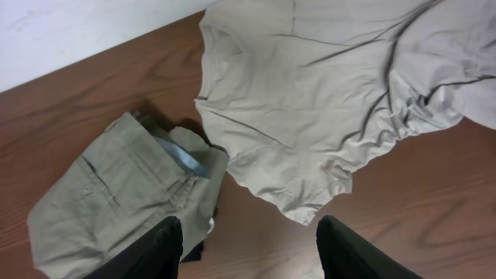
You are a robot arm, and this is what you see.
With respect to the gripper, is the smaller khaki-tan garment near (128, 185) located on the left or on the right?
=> To center on the smaller khaki-tan garment near (128, 185), the arm must translate left.
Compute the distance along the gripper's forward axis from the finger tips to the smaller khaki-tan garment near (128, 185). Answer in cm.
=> To be level with the smaller khaki-tan garment near (128, 185), the gripper must still advance 24.9 cm.
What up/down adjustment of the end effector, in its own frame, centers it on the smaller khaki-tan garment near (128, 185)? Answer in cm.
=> In the tool frame, the vertical correction needed to align with the smaller khaki-tan garment near (128, 185) is 16.5 cm down.
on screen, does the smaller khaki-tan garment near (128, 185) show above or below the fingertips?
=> The smaller khaki-tan garment near (128, 185) appears above the fingertips in the image.
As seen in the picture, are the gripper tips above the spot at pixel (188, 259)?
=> Yes.
